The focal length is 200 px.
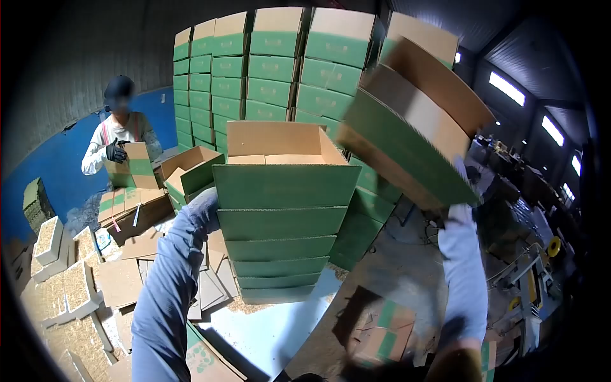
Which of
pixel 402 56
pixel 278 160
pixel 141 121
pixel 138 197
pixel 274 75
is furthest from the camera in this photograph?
pixel 141 121

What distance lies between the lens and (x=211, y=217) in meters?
0.312

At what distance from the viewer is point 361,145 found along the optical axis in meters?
0.317

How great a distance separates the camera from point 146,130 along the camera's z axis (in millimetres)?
904

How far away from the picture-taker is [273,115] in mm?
655

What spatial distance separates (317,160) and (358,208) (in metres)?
0.284

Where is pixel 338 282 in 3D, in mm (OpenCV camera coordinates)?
(178, 412, 765)

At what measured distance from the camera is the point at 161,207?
2.655 ft

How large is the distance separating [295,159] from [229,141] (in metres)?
0.172

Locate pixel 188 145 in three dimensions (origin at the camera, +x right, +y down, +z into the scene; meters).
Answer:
(-0.653, -0.256, 1.027)

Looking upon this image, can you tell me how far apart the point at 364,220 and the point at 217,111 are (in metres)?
0.771

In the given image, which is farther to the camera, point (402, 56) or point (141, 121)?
point (141, 121)

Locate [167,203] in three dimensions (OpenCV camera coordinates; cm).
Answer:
(-65.2, 7.6, 82.8)

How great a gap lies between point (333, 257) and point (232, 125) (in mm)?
663

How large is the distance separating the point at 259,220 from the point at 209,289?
495 millimetres

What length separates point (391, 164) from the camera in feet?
0.996

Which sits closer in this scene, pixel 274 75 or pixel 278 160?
pixel 278 160

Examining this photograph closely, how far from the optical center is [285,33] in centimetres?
46.7

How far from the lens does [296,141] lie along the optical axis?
471 mm

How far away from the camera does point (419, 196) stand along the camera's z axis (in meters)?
0.317

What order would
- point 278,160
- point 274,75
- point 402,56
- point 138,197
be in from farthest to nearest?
point 138,197 → point 274,75 → point 278,160 → point 402,56

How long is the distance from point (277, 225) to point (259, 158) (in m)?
0.186
